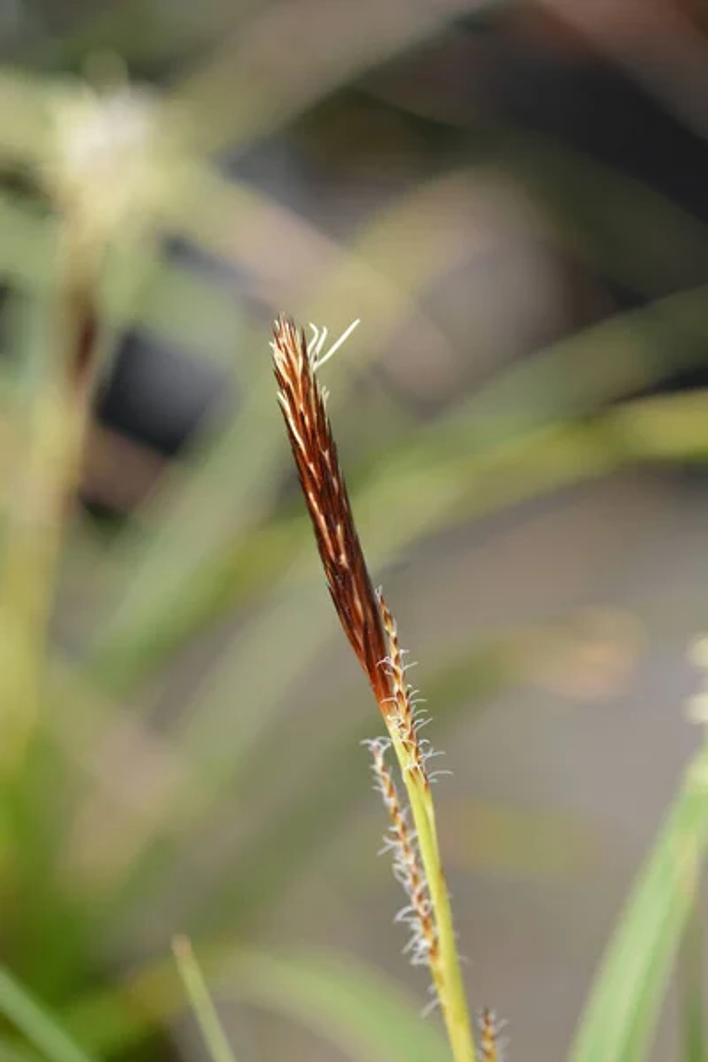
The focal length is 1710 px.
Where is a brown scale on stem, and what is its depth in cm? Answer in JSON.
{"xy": [330, 501], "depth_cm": 10.9}
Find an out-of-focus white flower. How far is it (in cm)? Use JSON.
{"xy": [108, 158], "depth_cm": 18.9}
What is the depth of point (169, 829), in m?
0.25
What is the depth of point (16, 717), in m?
0.24
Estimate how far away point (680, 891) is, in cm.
14.7
